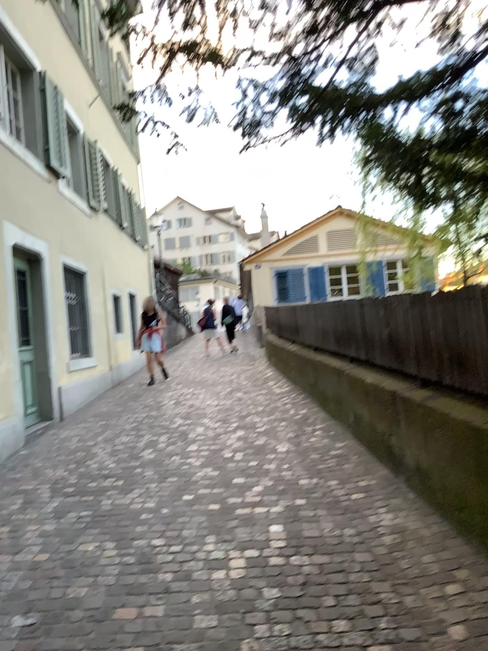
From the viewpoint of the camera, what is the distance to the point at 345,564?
9.10ft

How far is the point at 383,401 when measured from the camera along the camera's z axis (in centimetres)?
434

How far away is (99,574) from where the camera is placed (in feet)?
9.16

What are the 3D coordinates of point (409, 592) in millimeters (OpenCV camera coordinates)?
(766, 1261, 2494)

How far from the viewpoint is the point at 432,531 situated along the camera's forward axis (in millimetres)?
3057

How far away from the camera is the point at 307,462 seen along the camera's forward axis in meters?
4.53

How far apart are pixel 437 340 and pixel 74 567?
2477 millimetres

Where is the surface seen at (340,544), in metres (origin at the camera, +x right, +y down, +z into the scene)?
(0.54, 1.25, 3.00)

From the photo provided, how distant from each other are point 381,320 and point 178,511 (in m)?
2.19

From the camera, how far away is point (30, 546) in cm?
316

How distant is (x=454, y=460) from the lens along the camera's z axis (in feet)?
9.84

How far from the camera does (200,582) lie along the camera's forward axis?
267 cm

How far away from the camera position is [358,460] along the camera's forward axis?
14.8 ft

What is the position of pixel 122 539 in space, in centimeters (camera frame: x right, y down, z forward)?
(-71, 130, 319)

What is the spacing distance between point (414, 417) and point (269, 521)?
3.94ft
